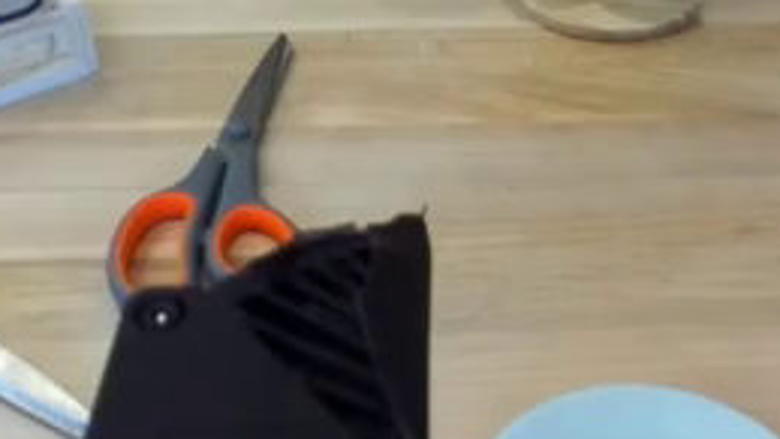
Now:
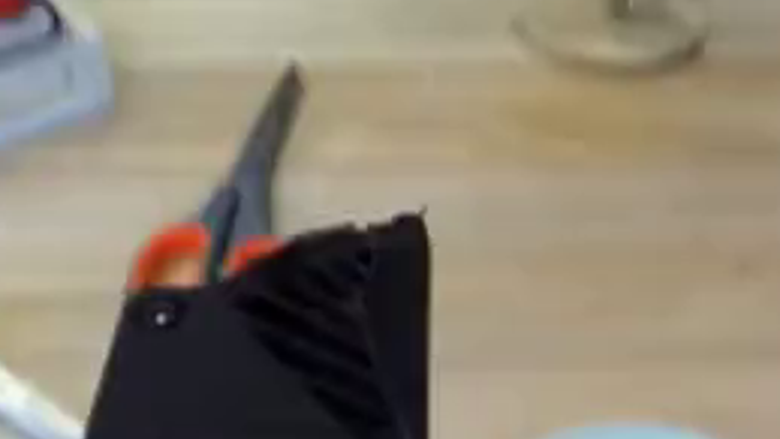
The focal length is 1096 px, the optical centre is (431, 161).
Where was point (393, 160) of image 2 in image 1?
[385, 128]
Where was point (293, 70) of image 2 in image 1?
[282, 44]
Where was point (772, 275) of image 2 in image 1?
[773, 239]
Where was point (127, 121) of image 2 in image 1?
[112, 90]
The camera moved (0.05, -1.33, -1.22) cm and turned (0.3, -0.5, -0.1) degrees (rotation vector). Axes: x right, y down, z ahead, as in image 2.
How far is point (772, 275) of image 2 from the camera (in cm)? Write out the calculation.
Match in image 1: (773, 239)
Lens distortion: small
With the camera's turn undone = (773, 239) rotated by (-0.3, 0.5, 0.1) degrees = (784, 246)
Parallax in y = 246 − 275 = -29 px
Pixels from centre = 246 − 161 = 85 px
Depth = (focal length × move down − pixels from centre × move ahead) / parallax = (1096 × (-1.33) − 85 × (-1.22)) / (-29) = (-1457.68 − (-103.7)) / (-29) = -1353.98 / (-29) = 46.7 cm
